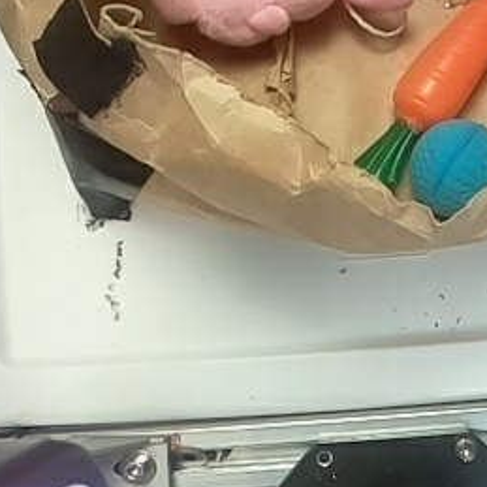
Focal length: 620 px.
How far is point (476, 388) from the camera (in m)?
0.263
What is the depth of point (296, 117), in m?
0.272
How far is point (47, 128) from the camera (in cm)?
27.3
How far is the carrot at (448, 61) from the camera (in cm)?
25.8
